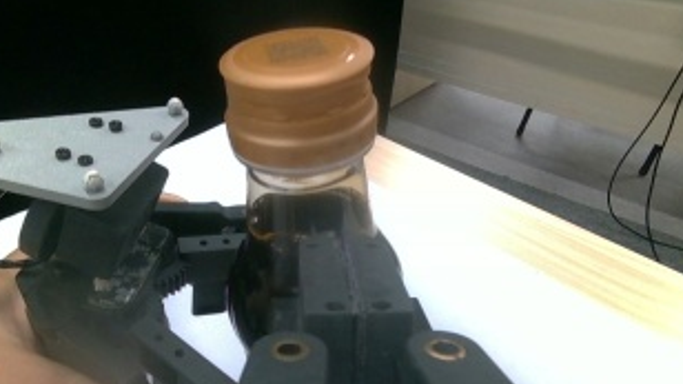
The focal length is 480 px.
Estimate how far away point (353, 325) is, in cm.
8.1
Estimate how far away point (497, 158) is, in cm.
163.6
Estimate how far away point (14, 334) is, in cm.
17.8
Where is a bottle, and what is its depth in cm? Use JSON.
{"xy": [304, 185], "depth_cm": 11.3}
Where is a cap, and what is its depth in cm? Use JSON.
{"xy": [298, 81], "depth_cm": 10.9}
